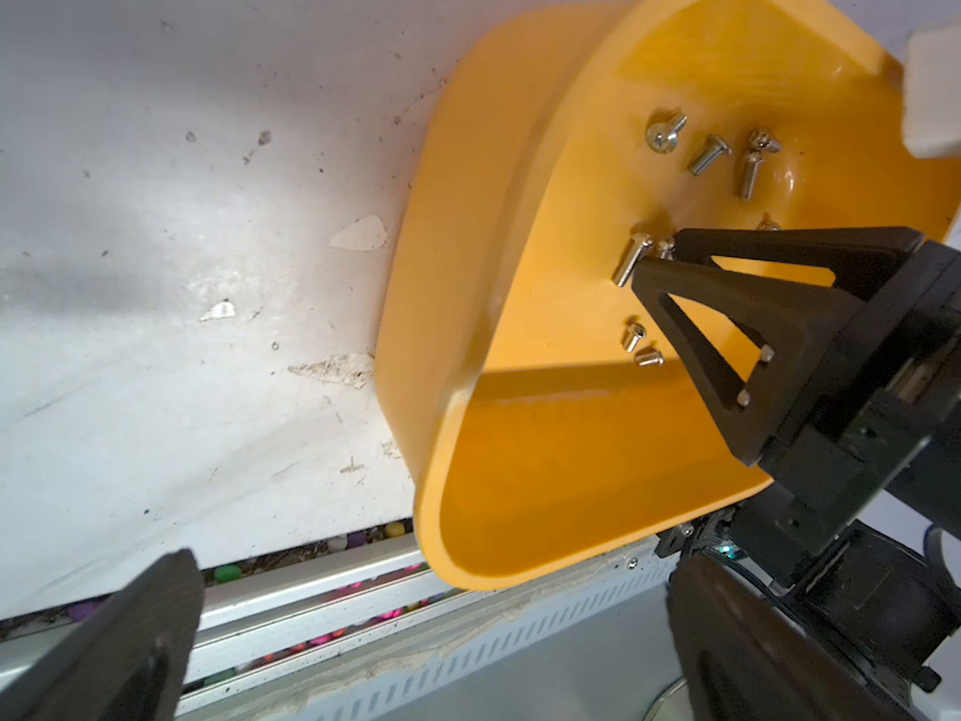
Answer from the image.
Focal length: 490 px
Input: Determine the vertical component, in the gripper camera image, of the screw at <714, 147>'s offset from the gripper's pointing line. Measure in centimetres.
Output: 5.0 cm up
Input: Right or left: which way to slide the gripper toward the screw at <714, 147>?
Output: right
Input: Let me know the depth of the screw at <714, 147>. Measure in centimetres.
Output: 20.6 cm
